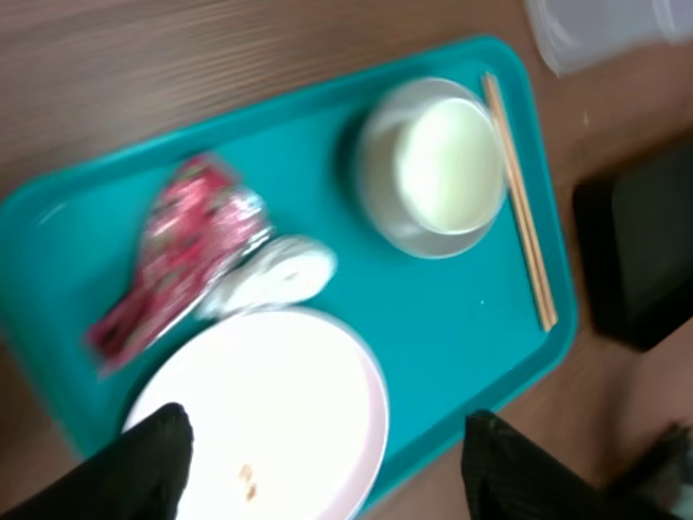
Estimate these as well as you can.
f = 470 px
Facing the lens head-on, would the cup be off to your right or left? left
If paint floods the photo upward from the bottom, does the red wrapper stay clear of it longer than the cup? no
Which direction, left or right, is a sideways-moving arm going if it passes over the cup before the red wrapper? left
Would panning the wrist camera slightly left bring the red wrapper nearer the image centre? yes
